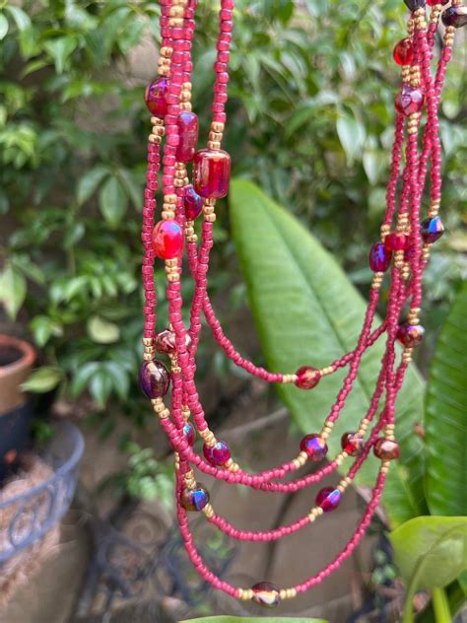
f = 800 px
Q1. Where along the depth axis is the cranberry colored bead at (x=187, y=136), counting from the camera?
A1. about 19 cm

